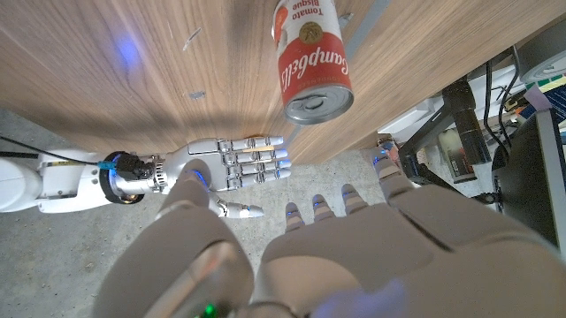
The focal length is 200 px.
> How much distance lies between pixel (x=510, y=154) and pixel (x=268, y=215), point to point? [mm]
763 mm.
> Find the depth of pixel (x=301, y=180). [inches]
34.4 in.
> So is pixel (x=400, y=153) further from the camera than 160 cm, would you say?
No.
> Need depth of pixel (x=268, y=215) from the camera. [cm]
79.3 cm.
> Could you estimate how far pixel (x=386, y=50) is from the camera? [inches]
10.8 in.
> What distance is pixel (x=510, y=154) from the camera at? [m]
0.541 m.
